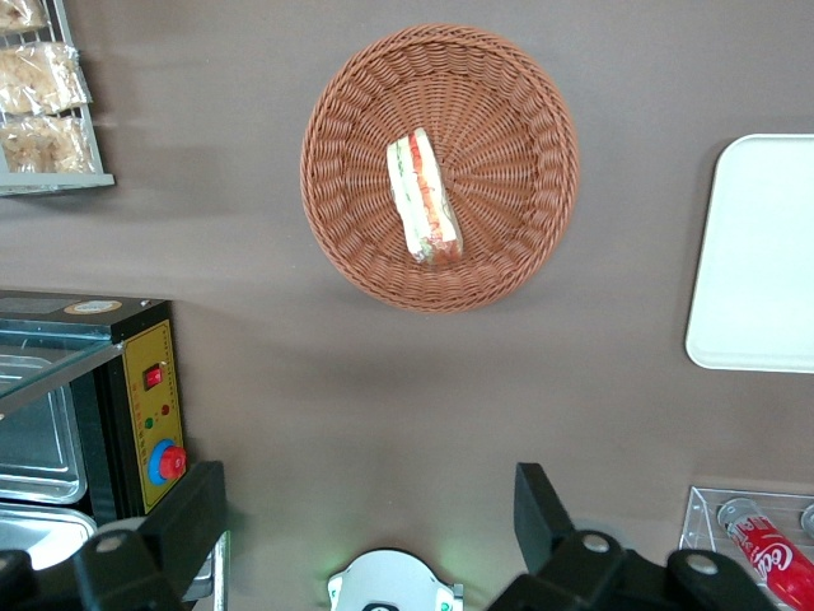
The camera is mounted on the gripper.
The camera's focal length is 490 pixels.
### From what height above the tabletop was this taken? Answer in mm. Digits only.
594

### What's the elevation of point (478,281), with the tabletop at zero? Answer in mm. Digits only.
33

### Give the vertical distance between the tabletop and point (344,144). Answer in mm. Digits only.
17

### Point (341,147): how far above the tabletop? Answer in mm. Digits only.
19

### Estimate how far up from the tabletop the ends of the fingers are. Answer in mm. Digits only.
454

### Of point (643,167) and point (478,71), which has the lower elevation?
point (643,167)

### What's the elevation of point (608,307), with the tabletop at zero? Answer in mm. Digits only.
0

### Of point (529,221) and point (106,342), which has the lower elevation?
point (529,221)

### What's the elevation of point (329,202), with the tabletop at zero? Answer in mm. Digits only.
35

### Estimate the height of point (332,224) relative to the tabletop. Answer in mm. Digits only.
40

